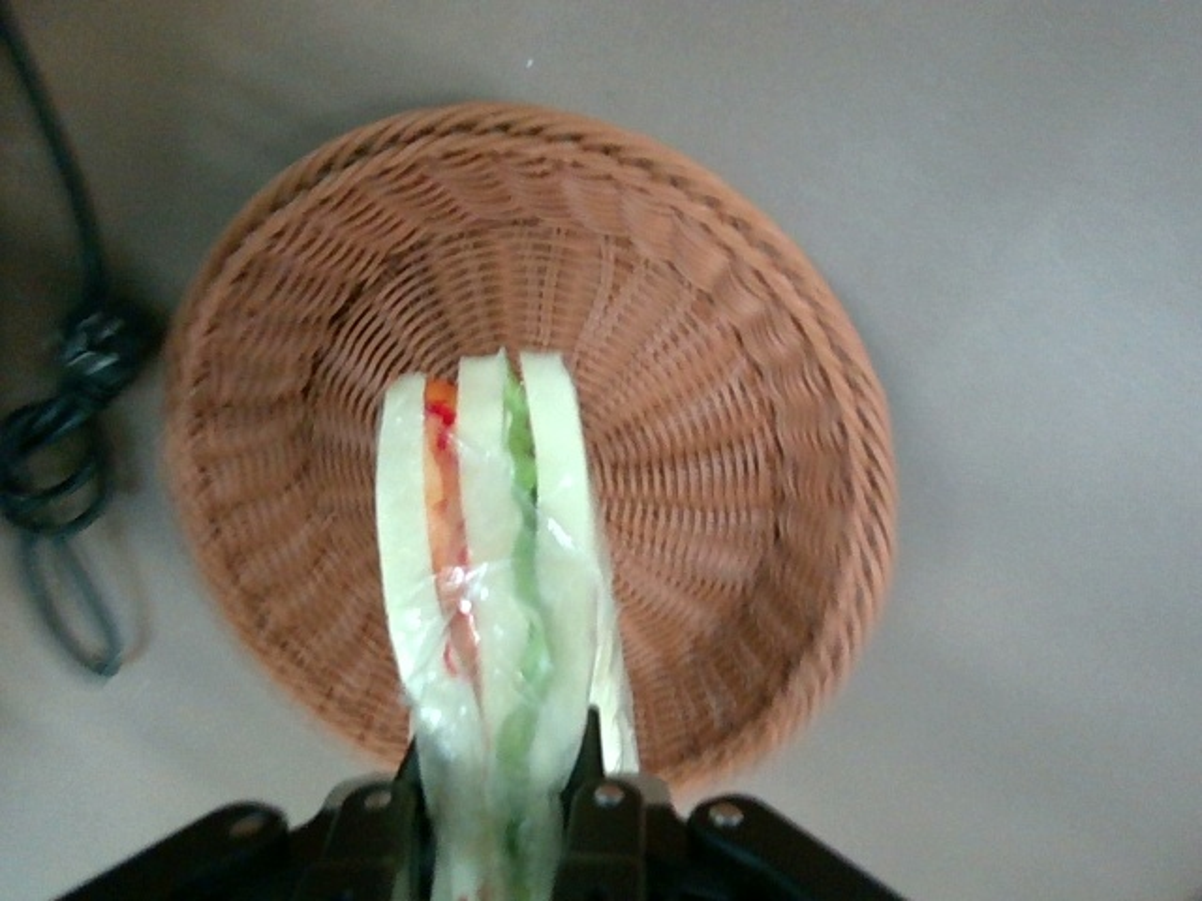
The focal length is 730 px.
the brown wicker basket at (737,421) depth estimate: 298 millimetres
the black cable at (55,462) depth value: 376 millimetres
